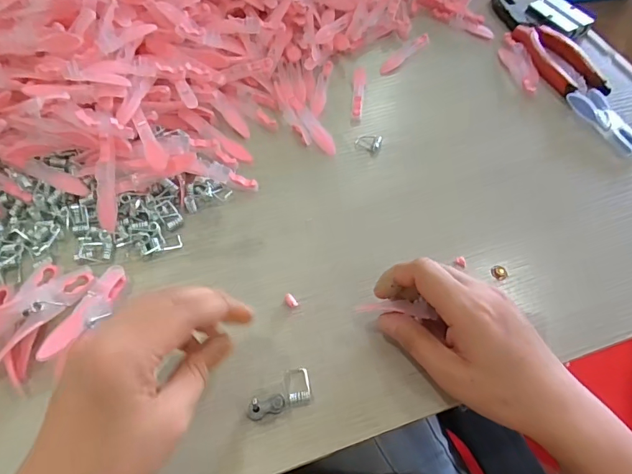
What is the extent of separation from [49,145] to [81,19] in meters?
0.113

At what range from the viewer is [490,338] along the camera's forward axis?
0.244 metres

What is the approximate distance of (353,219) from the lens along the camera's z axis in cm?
36.0

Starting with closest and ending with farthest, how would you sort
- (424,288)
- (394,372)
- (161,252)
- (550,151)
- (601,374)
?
1. (424,288)
2. (394,372)
3. (161,252)
4. (550,151)
5. (601,374)

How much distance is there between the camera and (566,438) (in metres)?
0.240

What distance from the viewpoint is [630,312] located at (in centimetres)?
35.4

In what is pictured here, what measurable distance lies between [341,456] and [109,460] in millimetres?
218

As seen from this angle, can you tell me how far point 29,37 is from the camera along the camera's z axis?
37.2 cm

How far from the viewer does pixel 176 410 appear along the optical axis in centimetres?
21.4

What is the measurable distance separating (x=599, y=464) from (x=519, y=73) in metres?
0.371

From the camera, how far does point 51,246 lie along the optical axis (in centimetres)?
33.6

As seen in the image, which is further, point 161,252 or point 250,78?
point 250,78

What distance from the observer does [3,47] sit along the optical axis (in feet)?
1.227

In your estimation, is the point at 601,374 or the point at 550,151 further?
the point at 601,374

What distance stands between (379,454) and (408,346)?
133 millimetres

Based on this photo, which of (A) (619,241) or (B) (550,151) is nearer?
(A) (619,241)

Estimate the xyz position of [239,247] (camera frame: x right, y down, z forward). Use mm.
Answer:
(-60, 9, 344)

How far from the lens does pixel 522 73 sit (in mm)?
453

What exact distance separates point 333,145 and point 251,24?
159 millimetres

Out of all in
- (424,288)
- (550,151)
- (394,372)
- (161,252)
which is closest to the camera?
(424,288)

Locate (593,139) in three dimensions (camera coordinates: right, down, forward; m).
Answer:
(0.265, -0.093, 0.414)

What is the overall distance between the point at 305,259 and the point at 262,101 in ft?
0.574

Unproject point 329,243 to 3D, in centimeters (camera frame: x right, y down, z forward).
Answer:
(1.1, 0.5, 34.8)
